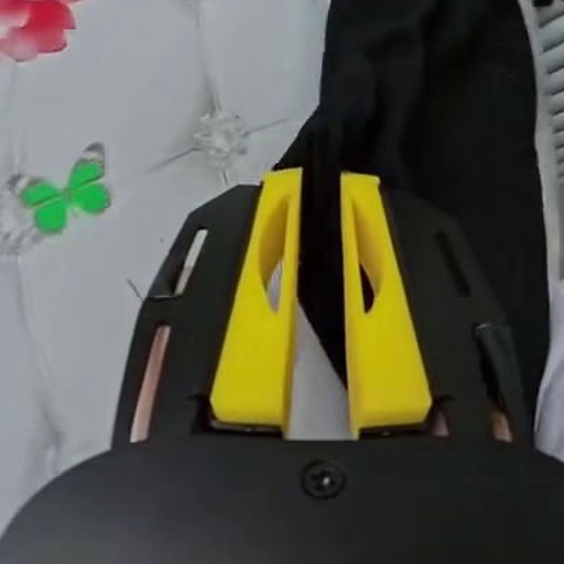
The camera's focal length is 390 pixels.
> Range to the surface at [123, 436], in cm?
6.8 cm
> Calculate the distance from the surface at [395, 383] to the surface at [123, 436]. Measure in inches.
2.0 in
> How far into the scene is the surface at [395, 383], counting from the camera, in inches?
2.8 in
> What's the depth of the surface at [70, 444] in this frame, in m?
0.161 m
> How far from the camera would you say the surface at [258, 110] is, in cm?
21.7 cm
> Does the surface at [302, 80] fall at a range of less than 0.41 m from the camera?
Yes
